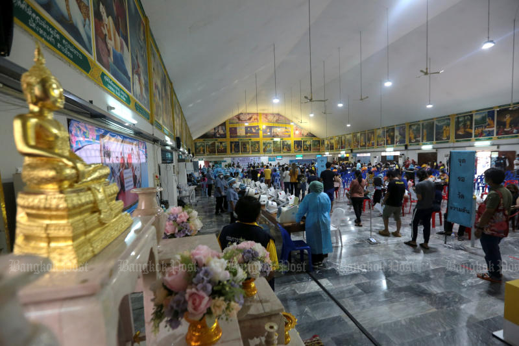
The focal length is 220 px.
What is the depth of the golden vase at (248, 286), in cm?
185.7
